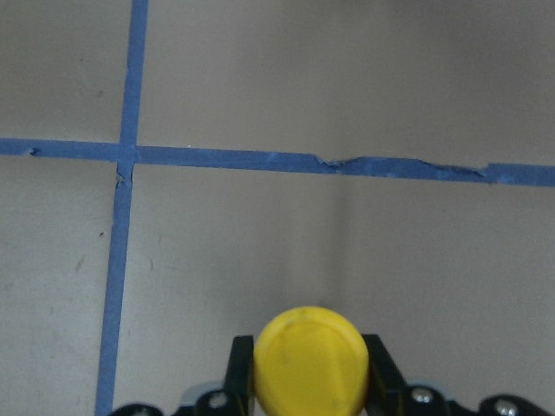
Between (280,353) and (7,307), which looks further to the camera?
(7,307)

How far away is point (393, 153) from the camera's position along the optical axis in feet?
0.696

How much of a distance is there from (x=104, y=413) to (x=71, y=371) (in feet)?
0.097

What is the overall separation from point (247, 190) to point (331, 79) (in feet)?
0.237

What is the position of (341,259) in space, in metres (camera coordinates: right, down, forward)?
(0.032, 0.026, 0.214)

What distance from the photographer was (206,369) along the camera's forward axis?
0.222 metres

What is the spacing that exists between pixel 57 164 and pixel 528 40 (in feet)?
0.840

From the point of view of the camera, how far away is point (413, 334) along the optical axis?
0.207 metres

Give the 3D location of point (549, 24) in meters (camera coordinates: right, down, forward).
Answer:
(0.131, -0.089, 0.203)

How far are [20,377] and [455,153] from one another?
267mm

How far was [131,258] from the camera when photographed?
232mm

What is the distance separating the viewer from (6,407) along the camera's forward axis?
240mm

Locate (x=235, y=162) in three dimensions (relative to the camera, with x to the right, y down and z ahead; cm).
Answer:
(-2.2, -2.4, 22.5)

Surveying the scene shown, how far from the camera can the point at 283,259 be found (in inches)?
8.60

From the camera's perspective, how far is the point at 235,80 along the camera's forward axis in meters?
0.227

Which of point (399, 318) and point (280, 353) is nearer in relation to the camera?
point (280, 353)

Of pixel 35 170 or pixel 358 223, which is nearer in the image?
pixel 358 223

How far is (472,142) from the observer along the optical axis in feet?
0.677

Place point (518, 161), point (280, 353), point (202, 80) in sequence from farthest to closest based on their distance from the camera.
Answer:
1. point (202, 80)
2. point (518, 161)
3. point (280, 353)

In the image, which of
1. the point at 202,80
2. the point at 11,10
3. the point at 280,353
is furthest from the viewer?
the point at 11,10

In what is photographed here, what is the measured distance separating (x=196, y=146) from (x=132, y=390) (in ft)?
0.449

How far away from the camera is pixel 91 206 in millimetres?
237

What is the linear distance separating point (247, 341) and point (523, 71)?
7.08 inches
